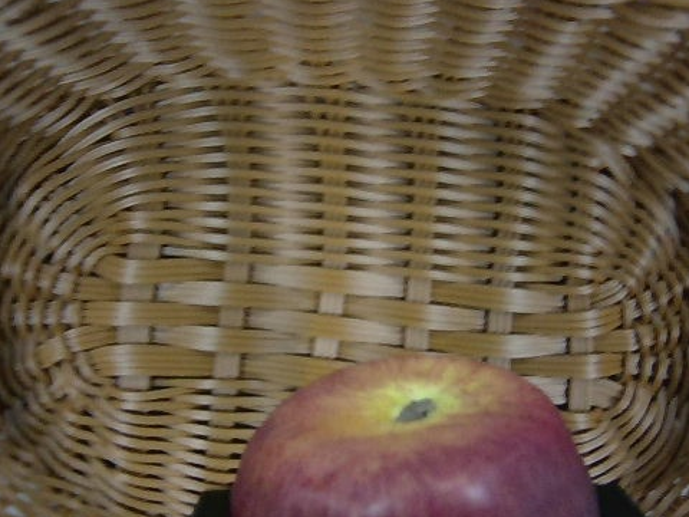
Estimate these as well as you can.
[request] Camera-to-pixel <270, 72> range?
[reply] about 9.0 inches
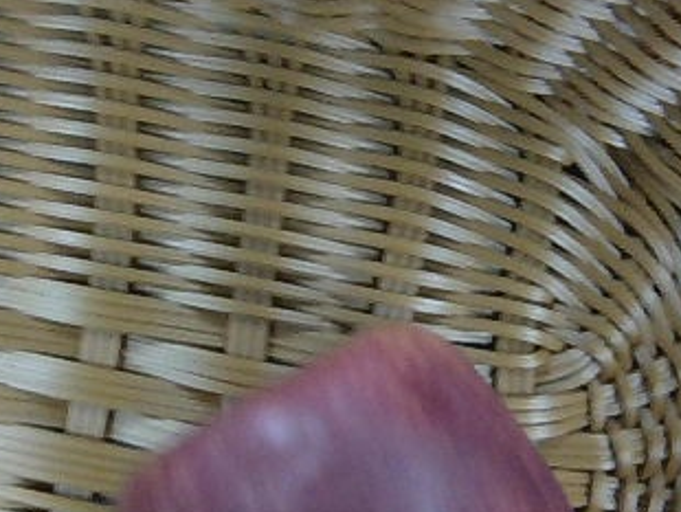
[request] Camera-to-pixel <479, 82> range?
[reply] about 8.8 inches
